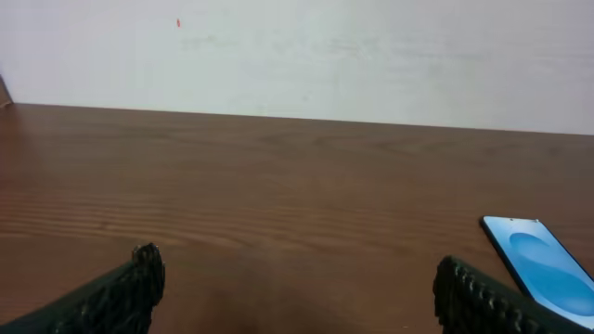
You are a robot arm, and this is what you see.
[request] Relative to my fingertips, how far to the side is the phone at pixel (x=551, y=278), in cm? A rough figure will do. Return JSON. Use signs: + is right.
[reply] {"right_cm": 25}
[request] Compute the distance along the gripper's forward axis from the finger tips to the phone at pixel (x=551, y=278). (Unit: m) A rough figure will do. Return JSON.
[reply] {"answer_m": 0.15}
